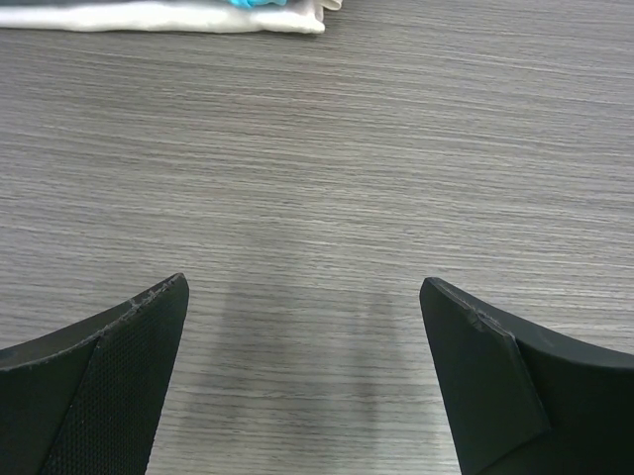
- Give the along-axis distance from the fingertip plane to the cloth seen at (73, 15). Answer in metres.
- The approach-axis offset between the TCP and the cloth seen at (73, 15) is 0.183 m.
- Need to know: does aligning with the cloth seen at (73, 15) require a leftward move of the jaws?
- Yes
